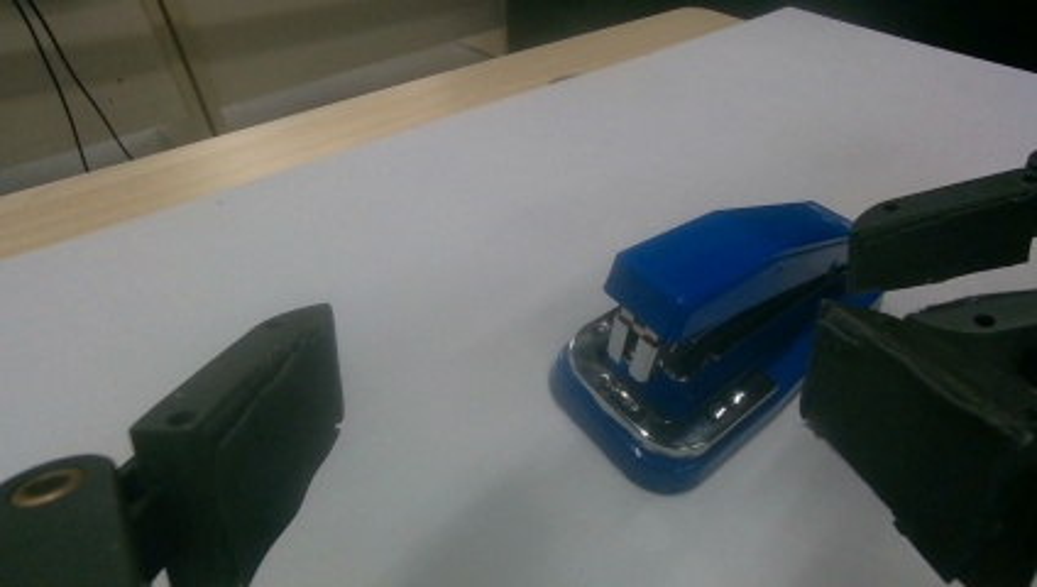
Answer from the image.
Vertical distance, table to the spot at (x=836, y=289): 16 millimetres
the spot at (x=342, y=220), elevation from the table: 0 millimetres
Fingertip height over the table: 60 millimetres
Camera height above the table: 145 millimetres
